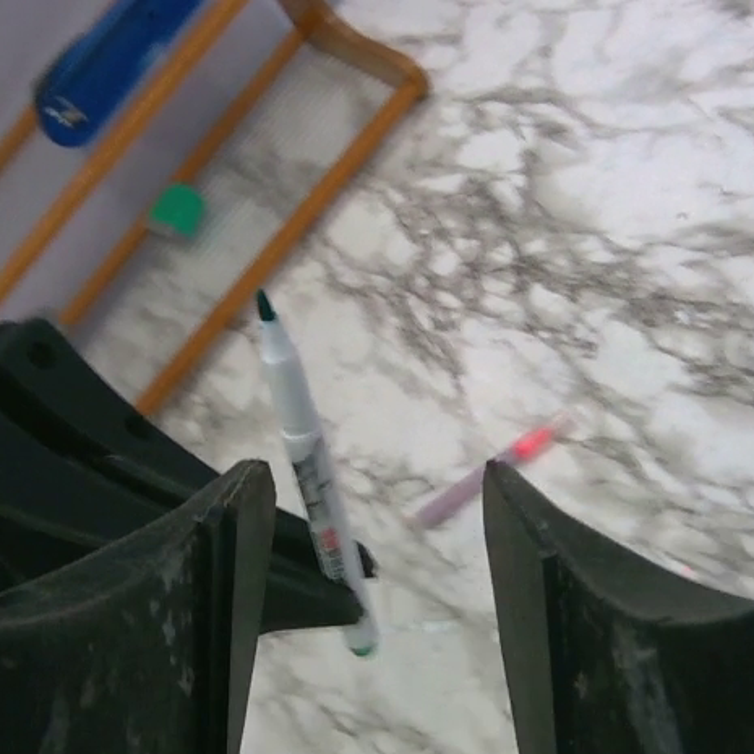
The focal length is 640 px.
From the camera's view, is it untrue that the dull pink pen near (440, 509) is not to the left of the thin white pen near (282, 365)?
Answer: no
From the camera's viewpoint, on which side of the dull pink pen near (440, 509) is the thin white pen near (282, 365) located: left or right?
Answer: left
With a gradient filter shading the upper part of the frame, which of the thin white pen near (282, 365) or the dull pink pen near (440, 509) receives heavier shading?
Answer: the thin white pen
